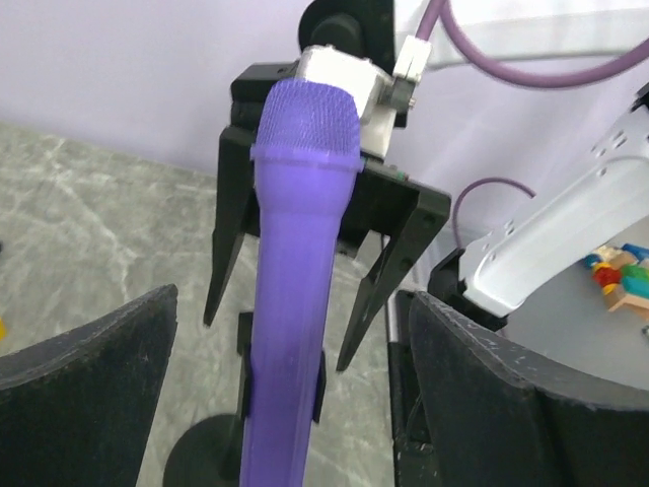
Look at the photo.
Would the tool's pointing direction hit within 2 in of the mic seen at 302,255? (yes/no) yes
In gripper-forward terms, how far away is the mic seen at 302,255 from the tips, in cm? Looks like 3.4 cm.
